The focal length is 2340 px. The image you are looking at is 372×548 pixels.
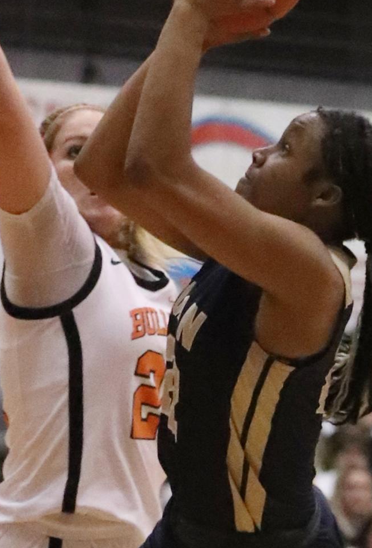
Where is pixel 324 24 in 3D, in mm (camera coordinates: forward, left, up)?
(18225, -1083, 1948)

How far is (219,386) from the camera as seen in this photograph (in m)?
4.12

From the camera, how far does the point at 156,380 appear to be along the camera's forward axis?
4958 millimetres

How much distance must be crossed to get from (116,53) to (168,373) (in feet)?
41.8

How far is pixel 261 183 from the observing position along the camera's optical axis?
13.9ft

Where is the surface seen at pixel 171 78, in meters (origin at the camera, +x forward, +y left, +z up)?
(3.95, 0.02, 0.33)

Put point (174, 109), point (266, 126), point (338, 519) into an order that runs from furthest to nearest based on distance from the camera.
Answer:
point (266, 126) > point (338, 519) > point (174, 109)

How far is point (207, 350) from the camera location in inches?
163

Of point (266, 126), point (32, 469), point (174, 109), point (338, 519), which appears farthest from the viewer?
point (266, 126)

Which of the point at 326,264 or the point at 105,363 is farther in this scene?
the point at 105,363

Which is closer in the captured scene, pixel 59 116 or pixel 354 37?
pixel 59 116

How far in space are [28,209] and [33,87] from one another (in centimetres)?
1003

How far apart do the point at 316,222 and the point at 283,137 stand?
0.60 ft

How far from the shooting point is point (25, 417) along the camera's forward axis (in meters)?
4.83

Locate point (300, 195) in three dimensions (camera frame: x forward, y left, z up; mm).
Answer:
(4180, -205, 140)

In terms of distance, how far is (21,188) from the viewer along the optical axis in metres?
4.57

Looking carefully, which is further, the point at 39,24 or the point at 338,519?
the point at 39,24

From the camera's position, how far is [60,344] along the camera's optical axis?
4777mm

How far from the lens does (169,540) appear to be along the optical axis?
169 inches

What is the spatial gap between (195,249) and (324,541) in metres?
0.86

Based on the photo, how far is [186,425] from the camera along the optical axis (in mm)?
4198

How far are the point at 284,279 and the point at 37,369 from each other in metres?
1.03

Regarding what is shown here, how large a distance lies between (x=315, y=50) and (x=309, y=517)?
45.6 ft
